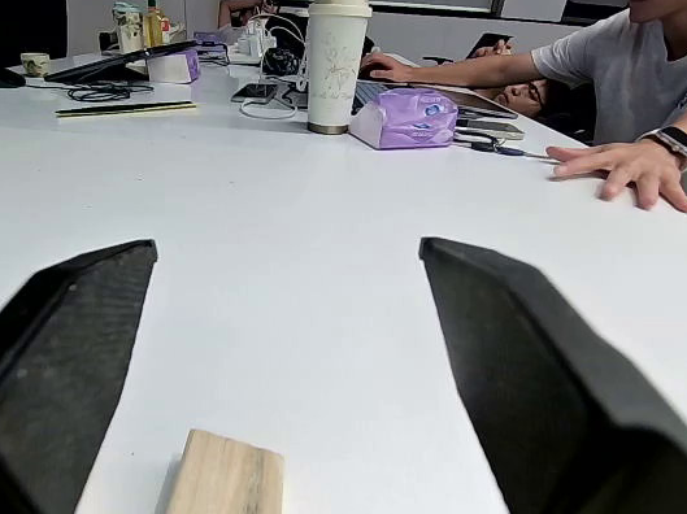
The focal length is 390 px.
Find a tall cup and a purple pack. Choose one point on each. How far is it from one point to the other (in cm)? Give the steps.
Tall cup: pixel (337, 61), depth ≈ 53.0 cm
Purple pack: pixel (408, 118), depth ≈ 51.1 cm
Difference in the image plane ≈ 12.2 cm
Depth difference = 53.0 − 51.1 = 1.9 cm
Distance = √(difference in the image plane² + depth difference²) = √(12.2² + 1.9²) = 12.3 cm
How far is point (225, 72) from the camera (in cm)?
102.3
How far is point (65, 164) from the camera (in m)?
0.402
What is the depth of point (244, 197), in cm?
36.4
